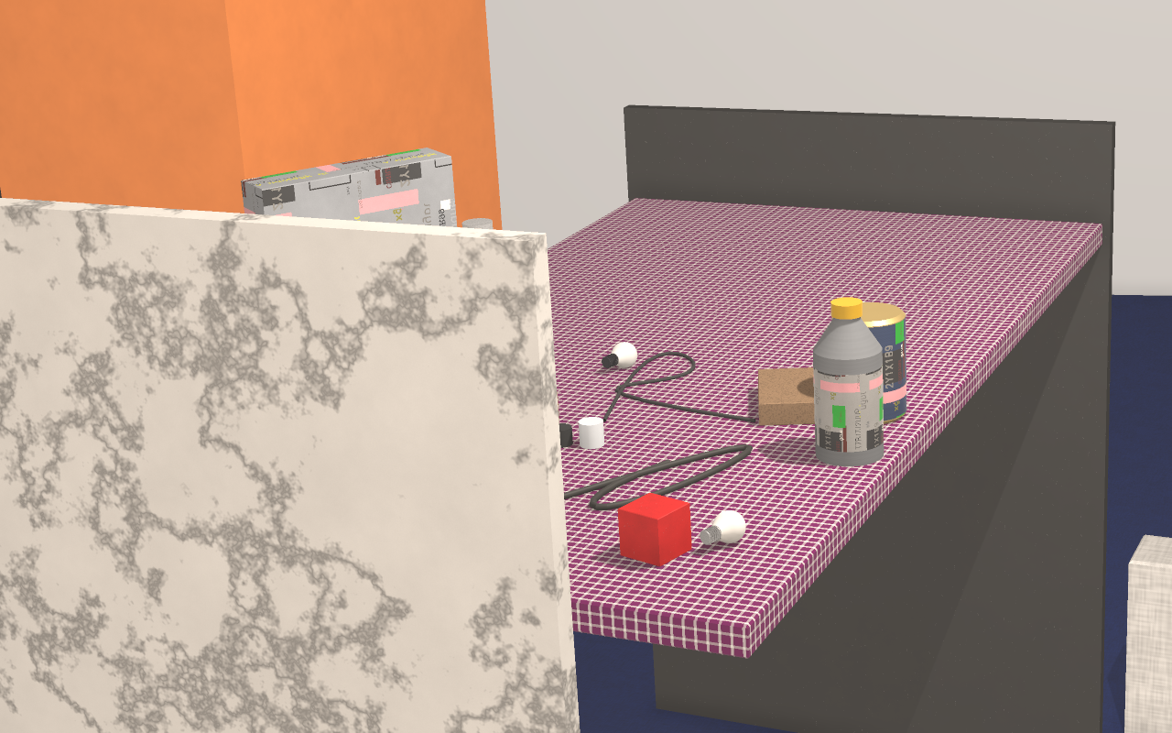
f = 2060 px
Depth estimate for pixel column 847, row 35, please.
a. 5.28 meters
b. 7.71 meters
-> a
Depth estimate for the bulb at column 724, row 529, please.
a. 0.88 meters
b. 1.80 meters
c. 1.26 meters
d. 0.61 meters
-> b
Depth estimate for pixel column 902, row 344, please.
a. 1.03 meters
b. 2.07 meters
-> b
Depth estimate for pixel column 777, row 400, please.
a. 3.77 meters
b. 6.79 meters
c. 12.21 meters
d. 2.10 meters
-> d
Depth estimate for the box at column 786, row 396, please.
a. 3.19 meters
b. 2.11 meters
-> b
